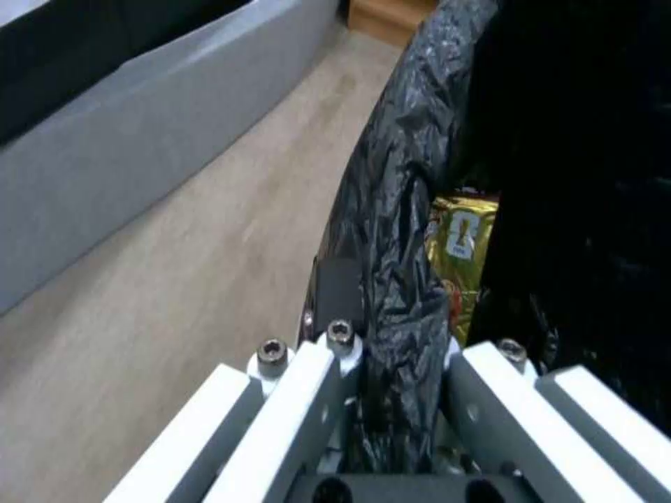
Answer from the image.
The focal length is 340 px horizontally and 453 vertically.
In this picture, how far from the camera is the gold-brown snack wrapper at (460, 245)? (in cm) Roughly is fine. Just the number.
24
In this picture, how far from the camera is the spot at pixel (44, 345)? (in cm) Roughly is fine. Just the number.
47
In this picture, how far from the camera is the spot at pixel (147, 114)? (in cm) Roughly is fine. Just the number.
53
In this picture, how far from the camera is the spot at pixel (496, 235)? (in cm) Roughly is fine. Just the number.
23
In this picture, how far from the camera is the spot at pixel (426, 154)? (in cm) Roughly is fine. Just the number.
11
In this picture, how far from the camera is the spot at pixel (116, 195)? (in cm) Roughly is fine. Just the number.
54
